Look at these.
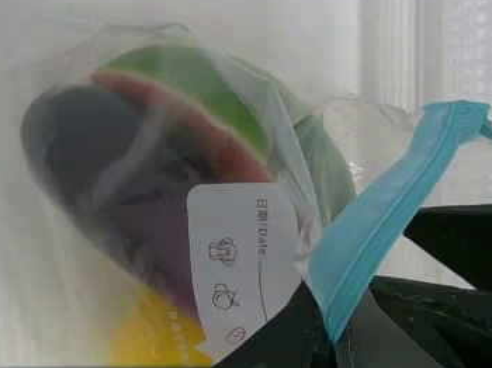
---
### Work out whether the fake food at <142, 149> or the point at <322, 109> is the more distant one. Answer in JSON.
{"estimate": "point at <322, 109>"}

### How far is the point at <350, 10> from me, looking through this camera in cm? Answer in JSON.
{"estimate_cm": 32.1}

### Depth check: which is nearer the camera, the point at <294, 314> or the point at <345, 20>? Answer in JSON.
{"estimate": "point at <294, 314>"}

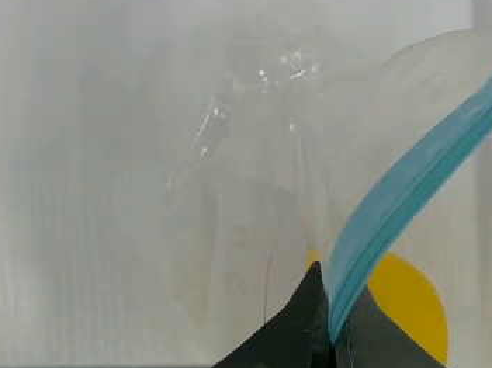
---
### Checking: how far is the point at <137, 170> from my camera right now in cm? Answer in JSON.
{"estimate_cm": 24.6}

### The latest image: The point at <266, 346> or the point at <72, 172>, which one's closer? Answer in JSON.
{"estimate": "point at <266, 346>"}

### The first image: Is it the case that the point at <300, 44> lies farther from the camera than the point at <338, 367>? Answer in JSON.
{"estimate": true}

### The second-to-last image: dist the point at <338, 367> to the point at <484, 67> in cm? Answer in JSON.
{"estimate_cm": 27.8}

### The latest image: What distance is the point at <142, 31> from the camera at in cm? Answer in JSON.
{"estimate_cm": 24.9}

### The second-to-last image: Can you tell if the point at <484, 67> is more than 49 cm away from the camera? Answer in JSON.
{"estimate": false}

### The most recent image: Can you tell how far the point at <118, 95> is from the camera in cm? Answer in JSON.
{"estimate_cm": 24.5}

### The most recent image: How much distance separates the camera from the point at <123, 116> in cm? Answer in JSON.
{"estimate_cm": 24.5}

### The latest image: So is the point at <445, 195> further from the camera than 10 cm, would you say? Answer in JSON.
{"estimate": true}

